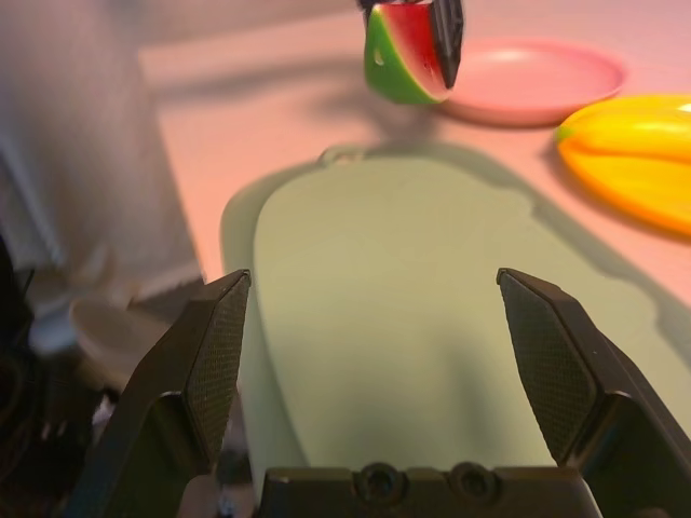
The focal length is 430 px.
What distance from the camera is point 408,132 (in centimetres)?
39.3

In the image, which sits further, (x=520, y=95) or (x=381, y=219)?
(x=520, y=95)

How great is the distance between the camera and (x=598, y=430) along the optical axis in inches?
3.12

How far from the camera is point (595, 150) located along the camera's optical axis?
32.1 centimetres

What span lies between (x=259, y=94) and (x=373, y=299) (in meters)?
0.34

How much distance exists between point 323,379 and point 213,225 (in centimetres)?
15.4

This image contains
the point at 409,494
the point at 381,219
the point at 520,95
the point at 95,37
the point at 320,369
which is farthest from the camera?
the point at 95,37

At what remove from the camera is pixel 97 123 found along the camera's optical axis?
2.514 feet

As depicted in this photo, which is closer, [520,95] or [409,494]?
[409,494]

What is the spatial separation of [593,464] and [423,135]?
0.34 meters

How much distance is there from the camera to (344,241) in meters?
0.28

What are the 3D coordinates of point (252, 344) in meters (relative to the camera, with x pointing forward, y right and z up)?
(0.227, -0.047, -0.046)

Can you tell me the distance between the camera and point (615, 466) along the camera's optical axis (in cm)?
7.8

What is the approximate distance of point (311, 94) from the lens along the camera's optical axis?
475 millimetres

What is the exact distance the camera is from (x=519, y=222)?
28.5 centimetres

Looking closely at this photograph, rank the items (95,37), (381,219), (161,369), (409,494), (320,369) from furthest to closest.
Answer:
(95,37)
(381,219)
(320,369)
(161,369)
(409,494)

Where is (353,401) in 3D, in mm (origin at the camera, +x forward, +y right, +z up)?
(204, 7, -69)

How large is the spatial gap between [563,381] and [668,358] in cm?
16.1

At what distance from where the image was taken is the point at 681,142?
31.9 cm

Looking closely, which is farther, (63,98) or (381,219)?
(63,98)

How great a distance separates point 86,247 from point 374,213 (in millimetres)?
804

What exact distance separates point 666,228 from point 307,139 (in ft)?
0.95

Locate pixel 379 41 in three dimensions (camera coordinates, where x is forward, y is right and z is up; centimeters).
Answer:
(29.3, 2.8, 15.1)
